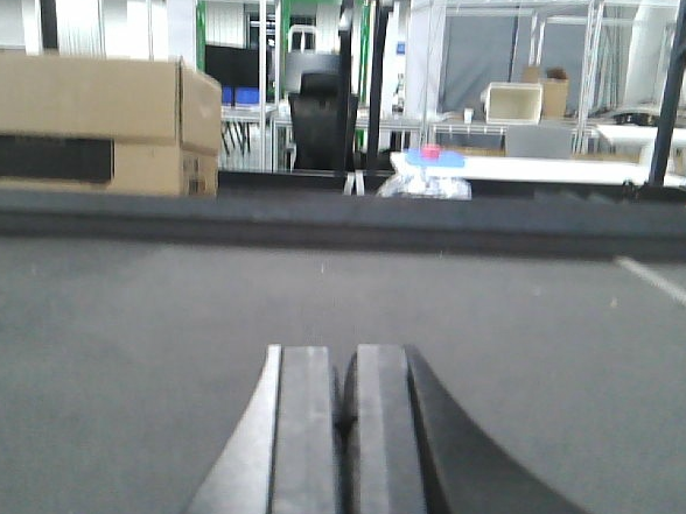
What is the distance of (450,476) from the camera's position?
0.079 metres

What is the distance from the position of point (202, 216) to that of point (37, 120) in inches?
11.84

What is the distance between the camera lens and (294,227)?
3.083 feet

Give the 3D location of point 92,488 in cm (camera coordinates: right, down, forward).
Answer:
(-16.5, 15.3, 39.1)

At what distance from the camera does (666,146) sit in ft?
5.928

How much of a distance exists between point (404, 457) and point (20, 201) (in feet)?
3.244

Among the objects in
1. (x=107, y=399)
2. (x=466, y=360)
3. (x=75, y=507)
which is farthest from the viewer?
(x=466, y=360)

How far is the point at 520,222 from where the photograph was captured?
0.964 metres

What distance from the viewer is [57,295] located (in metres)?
0.704

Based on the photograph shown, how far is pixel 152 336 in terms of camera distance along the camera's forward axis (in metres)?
0.612

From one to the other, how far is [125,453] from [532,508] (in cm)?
41.2

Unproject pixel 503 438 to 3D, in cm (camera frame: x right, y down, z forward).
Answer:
(12.6, 14.3, 46.3)

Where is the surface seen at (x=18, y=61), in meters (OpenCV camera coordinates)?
(-0.515, -0.312, 0.909)

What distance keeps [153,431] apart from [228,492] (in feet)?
1.335

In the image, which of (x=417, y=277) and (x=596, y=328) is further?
(x=417, y=277)

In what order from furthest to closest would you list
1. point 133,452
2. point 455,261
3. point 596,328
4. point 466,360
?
point 455,261, point 596,328, point 466,360, point 133,452

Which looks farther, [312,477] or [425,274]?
[425,274]

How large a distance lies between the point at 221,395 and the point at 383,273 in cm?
38.9

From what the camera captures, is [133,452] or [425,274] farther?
[425,274]

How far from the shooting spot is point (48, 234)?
0.947 metres

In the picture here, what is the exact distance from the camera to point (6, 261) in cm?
81.5

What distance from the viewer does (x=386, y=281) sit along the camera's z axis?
0.808m
